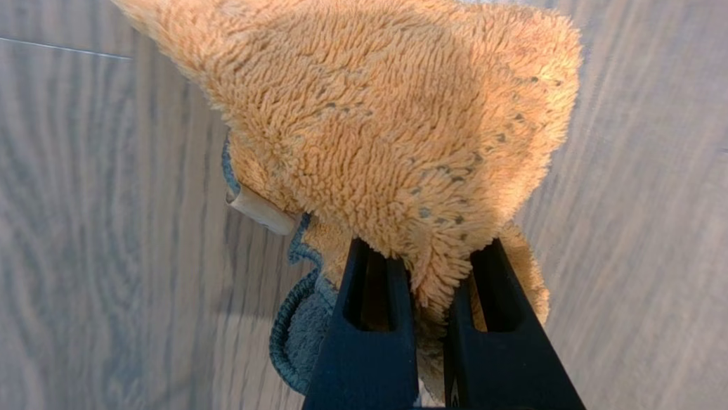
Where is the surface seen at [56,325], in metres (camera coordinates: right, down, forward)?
(-0.150, 0.058, 0.217)

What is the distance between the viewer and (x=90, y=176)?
19.1 cm

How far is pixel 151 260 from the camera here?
20.8 centimetres

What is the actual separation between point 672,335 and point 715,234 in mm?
65

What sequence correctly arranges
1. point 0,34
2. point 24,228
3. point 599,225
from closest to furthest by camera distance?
point 0,34 → point 24,228 → point 599,225

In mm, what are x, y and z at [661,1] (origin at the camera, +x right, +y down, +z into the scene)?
(126, -87, 182)

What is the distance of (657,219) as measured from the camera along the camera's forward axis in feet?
0.725

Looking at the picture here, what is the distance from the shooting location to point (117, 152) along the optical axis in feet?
0.619

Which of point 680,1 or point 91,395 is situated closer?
point 680,1

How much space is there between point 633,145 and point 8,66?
26.8 cm

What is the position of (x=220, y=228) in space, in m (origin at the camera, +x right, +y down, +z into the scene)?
(-0.066, 0.010, 0.205)

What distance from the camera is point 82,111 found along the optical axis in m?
0.181

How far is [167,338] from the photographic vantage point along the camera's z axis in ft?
0.736

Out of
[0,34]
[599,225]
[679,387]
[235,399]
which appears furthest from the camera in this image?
[679,387]

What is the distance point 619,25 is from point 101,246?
248mm

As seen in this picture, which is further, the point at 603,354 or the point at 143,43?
the point at 603,354

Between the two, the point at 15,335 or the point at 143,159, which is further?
the point at 15,335

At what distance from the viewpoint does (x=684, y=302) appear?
0.798ft

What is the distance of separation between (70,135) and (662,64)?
257mm

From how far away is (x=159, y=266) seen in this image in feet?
0.687

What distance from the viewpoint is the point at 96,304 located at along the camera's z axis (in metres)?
0.214

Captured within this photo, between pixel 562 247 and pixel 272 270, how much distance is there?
14.5cm

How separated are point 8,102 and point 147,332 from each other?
0.118 metres
